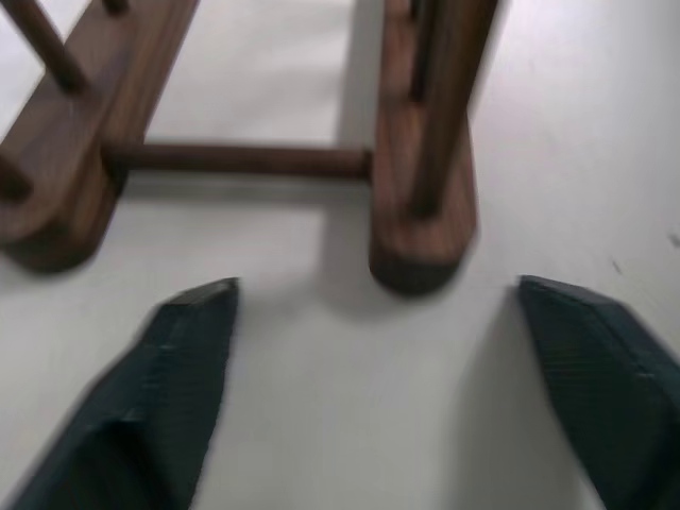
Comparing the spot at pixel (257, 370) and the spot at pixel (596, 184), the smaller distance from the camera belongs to the spot at pixel (257, 370).
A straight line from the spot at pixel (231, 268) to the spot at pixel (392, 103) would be 2.4 inches long.
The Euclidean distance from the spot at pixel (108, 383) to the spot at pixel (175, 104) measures 4.1 inches.
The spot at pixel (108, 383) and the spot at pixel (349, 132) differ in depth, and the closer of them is the spot at pixel (108, 383).
